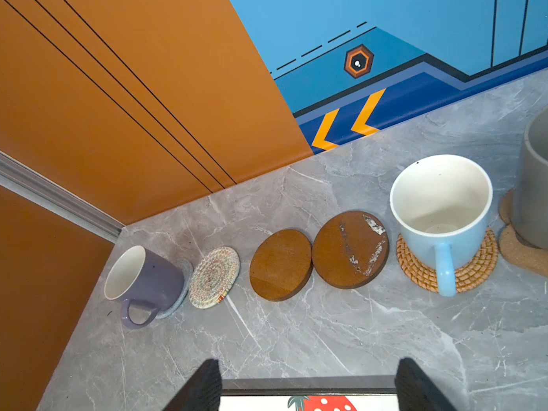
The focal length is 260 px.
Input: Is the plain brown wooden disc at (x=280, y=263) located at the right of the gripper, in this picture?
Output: No
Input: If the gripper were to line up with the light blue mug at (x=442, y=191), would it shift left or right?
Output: It's right for the light blue mug at (x=442, y=191).
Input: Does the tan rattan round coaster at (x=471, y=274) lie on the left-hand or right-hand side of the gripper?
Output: My answer: right.
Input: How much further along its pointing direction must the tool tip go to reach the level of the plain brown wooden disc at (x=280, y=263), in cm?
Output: Approx. 27.2 cm.
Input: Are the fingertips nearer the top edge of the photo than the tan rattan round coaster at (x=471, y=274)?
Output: No.
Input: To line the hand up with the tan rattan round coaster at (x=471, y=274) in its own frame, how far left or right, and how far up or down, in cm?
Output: You'd move 17.6 cm right and 9.1 cm down.
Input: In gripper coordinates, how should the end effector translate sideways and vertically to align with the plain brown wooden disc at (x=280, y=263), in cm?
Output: The gripper should go 4.4 cm left and 14.8 cm down.
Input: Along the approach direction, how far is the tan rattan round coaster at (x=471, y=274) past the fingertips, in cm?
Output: 16.8 cm.
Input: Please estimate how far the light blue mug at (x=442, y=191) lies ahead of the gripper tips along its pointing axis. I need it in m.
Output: Looks like 0.197 m.
